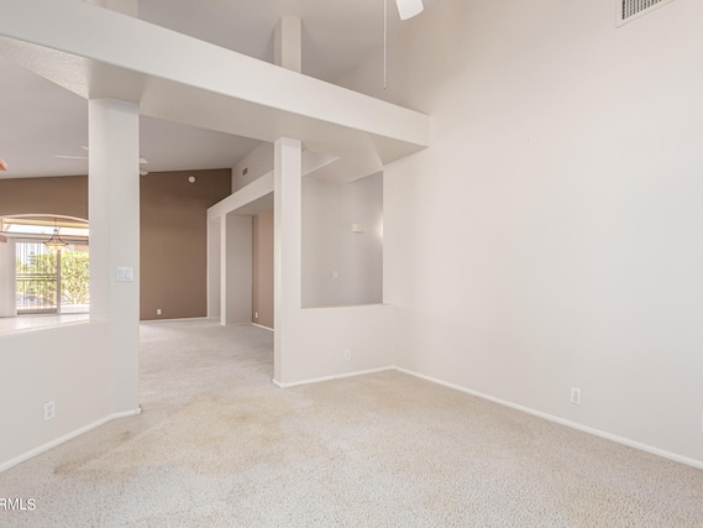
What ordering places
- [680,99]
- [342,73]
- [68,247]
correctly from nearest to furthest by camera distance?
[680,99] → [342,73] → [68,247]

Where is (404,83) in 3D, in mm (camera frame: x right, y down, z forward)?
(621, -2121, 4575)

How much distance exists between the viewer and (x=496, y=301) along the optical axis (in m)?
3.51

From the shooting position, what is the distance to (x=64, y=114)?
486cm

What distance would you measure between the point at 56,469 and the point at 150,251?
7.39m

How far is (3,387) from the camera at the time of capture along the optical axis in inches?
87.0

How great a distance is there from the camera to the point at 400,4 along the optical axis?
2.33 meters

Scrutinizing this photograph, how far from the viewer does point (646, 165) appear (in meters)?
2.56

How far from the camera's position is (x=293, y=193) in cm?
398

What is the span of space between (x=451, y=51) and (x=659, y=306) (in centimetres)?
300

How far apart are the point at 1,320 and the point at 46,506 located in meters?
8.91

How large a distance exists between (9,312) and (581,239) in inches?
453

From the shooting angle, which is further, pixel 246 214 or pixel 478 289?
pixel 246 214

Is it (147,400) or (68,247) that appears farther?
(68,247)

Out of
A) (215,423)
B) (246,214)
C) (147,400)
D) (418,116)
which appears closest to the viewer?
(215,423)

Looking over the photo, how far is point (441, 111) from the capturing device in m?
4.08

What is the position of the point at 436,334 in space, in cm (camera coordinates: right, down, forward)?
(89, 74, 410)

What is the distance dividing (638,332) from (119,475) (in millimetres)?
3313

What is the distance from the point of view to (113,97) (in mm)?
2971

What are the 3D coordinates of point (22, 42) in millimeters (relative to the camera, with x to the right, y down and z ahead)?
(-1901, -1278, 2208)

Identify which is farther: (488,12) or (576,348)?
(488,12)

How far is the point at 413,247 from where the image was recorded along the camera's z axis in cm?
440

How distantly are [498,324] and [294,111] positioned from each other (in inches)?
101
